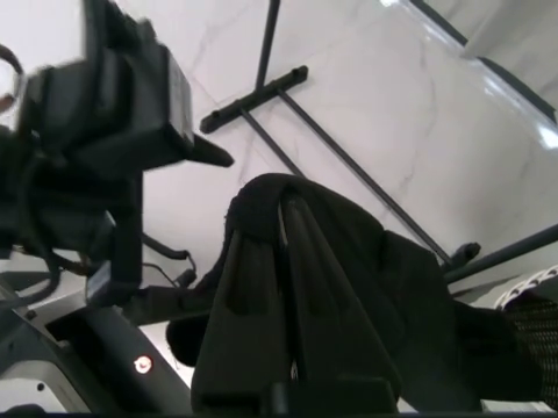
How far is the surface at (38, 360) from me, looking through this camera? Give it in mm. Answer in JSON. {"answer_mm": 378}
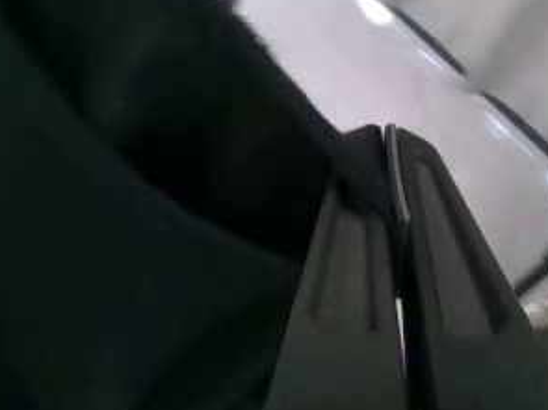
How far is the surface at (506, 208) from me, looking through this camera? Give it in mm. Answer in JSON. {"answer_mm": 1502}
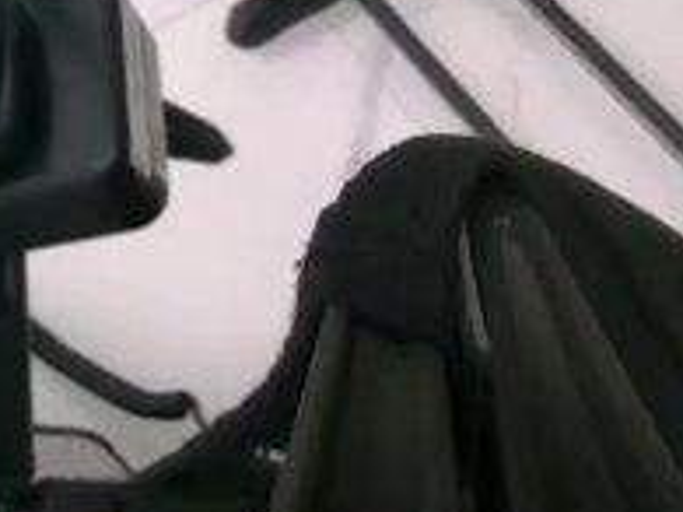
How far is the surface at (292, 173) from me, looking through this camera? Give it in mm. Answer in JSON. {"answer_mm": 1062}
